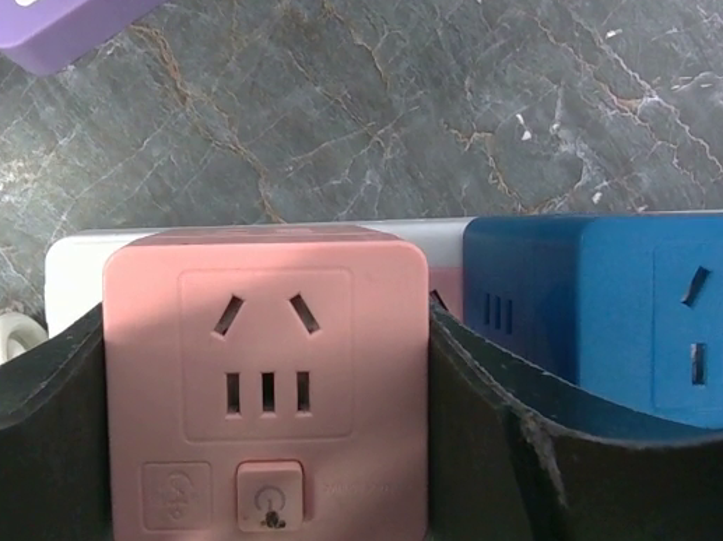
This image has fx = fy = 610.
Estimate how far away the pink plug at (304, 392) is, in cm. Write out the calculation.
Physical size ≈ 5.7 cm
Opposite edges: (109, 397), (427, 390)
Size in pixels = sqrt((427 - 109)^2 + (397 - 390)^2) = 318 px
Distance from the camera = focal length * physical size / size in pixels = 610 * 5.7 / 318 = 10.9 cm
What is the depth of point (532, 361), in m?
0.13
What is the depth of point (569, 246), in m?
0.11
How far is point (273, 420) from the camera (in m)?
0.11
